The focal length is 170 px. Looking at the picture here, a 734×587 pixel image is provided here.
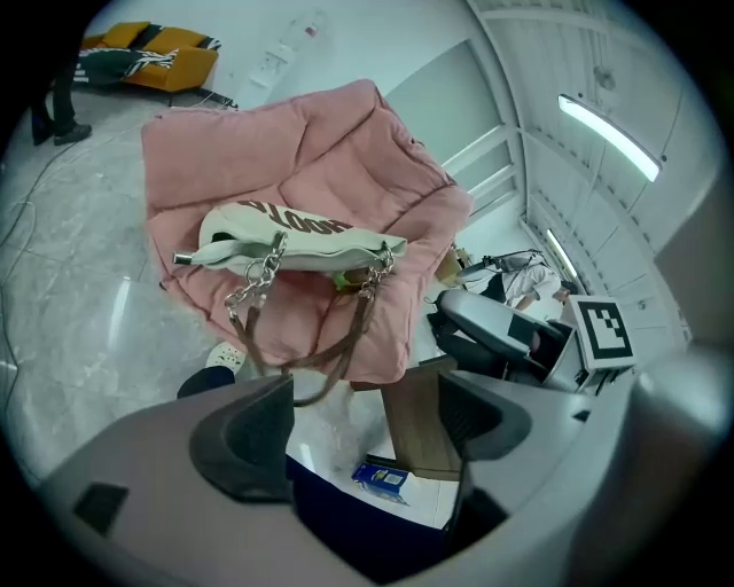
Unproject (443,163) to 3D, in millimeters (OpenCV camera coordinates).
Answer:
(1286, -2181, 2403)

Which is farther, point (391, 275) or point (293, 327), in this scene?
point (391, 275)

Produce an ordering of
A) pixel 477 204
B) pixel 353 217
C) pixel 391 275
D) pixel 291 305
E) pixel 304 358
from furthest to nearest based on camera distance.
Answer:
1. pixel 477 204
2. pixel 353 217
3. pixel 391 275
4. pixel 291 305
5. pixel 304 358

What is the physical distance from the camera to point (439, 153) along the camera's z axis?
2215mm

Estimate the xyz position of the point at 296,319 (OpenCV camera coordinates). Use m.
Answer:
(-0.141, 0.055, 0.328)

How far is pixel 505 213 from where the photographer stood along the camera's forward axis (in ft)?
11.20

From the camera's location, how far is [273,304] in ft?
1.05

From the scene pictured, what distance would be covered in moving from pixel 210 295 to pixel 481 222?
15.960 feet

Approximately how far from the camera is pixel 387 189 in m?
0.55

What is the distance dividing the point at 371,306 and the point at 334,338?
90 millimetres

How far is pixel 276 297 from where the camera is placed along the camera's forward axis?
332mm

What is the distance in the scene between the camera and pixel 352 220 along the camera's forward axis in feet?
1.78

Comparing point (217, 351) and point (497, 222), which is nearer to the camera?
point (217, 351)

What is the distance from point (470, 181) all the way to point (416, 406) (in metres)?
3.86

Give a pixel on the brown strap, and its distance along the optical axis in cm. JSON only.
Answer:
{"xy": [348, 343], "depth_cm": 28.1}

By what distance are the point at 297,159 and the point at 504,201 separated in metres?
4.65

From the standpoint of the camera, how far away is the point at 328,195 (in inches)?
20.16

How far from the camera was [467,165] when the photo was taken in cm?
236.4
